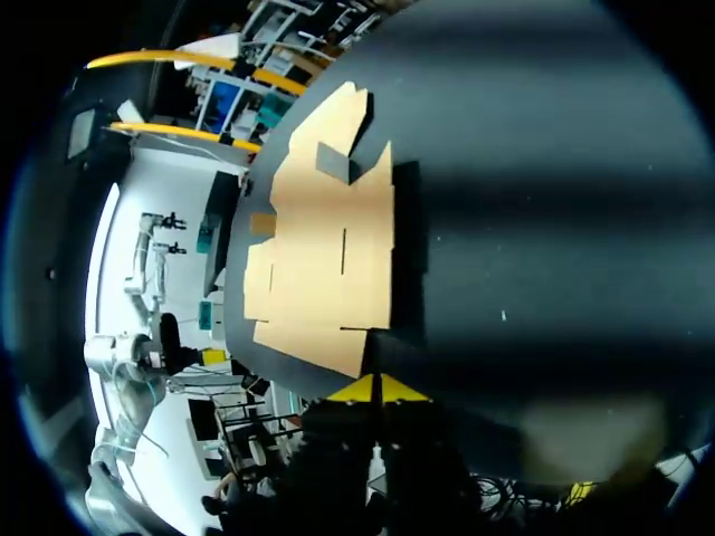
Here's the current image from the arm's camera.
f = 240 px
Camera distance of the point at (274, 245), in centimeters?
It's about 35.4 centimeters away.
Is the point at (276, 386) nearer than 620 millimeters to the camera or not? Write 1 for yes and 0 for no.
0
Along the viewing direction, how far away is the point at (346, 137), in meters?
Roughly 0.235 meters from the viewpoint.
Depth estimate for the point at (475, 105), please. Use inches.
I'd estimate 5.0 inches.
